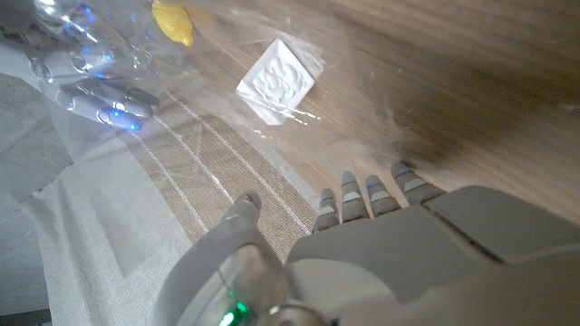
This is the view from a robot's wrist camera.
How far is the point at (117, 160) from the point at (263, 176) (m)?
It comes to 0.606 m.
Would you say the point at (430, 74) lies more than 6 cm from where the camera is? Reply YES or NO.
YES.
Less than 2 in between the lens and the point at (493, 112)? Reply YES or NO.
NO.
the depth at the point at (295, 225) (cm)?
It's about 54.4 cm away.
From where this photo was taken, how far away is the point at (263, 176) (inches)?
Maybe 24.3 in.
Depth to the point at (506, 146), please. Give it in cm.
Around 10.1 cm.
